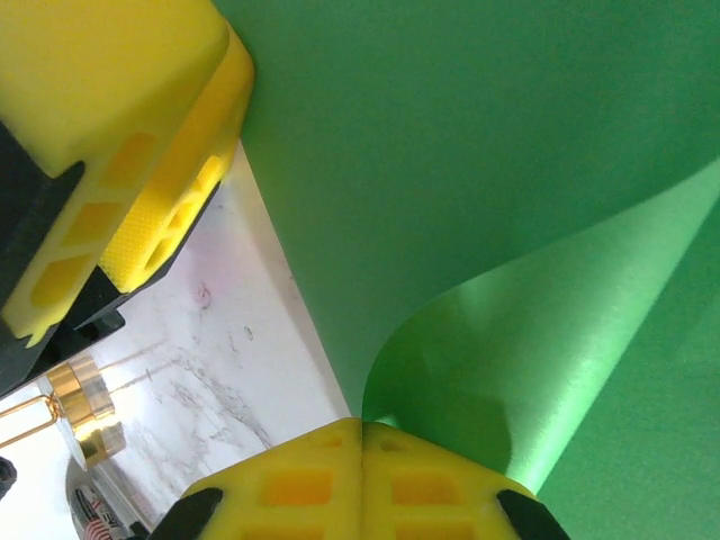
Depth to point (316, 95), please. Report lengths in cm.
Roughly 8.8 cm
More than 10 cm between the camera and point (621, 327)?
No
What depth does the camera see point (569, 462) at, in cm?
Roughly 7.7 cm
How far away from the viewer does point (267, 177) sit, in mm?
Roughly 109 mm
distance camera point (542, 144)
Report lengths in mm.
Roughly 62 mm
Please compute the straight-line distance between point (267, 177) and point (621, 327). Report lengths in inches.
Roughly 3.2 in
